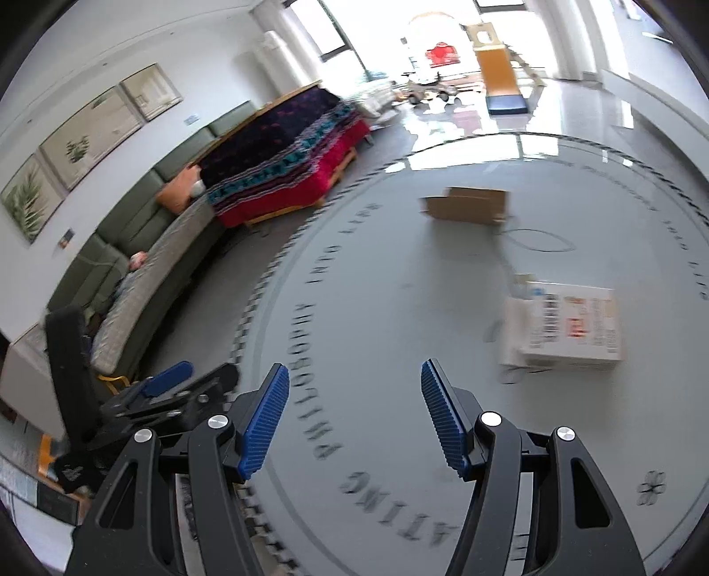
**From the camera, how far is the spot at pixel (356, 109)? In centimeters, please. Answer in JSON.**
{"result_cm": 157.9}

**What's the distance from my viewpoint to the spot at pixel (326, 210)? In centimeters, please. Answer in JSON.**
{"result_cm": 51.2}

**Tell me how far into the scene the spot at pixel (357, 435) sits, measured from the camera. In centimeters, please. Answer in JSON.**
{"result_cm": 21.7}

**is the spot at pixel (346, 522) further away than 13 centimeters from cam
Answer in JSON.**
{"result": true}

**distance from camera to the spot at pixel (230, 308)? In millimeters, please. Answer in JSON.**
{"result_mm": 1288}

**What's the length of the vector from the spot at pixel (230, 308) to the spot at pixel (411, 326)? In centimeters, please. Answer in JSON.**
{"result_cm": 123.8}

